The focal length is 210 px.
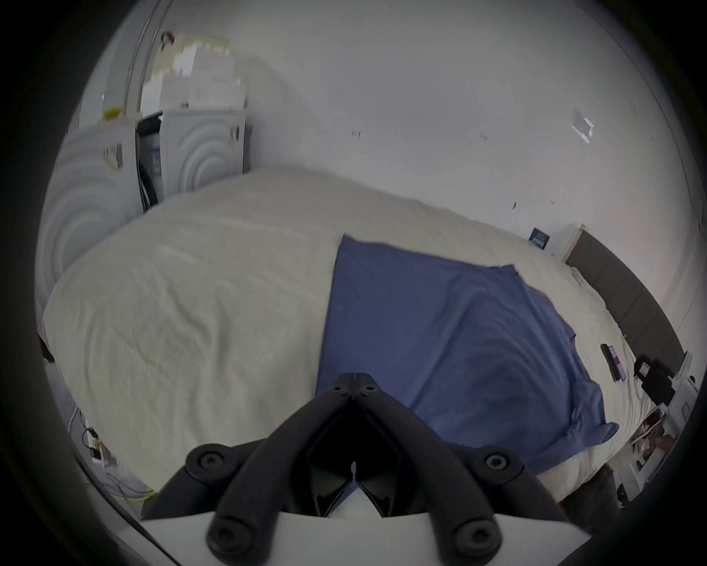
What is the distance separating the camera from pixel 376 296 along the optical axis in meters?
0.330

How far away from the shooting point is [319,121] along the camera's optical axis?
87.5 centimetres

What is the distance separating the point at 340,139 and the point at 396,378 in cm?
111.9

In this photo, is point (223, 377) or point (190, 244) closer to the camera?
point (223, 377)

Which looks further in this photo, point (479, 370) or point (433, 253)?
point (433, 253)

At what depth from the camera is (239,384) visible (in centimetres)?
17.9

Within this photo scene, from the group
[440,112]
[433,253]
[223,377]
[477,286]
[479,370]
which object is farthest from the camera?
[440,112]

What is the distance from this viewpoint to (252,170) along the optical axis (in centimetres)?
107.6

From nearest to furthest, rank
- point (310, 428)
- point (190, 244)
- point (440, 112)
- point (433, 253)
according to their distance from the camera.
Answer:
point (310, 428)
point (190, 244)
point (433, 253)
point (440, 112)

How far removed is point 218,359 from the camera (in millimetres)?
192

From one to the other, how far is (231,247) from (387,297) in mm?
297

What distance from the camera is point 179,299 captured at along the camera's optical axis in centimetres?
23.1

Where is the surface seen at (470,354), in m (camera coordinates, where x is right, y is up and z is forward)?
(0.175, -0.106, 0.273)

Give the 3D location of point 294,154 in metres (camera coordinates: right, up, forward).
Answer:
(-0.333, 0.722, 1.000)

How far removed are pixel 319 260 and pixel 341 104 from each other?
0.975m

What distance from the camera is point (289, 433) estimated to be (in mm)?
58

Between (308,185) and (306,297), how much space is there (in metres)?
0.619

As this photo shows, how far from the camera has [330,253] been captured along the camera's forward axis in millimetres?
394

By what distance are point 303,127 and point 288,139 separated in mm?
114

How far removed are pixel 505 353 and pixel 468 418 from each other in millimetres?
156

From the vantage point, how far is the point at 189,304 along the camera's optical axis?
231 mm

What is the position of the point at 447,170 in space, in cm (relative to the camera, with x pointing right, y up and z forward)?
(49.6, 60.0, 92.9)

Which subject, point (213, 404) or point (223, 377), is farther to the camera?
point (223, 377)
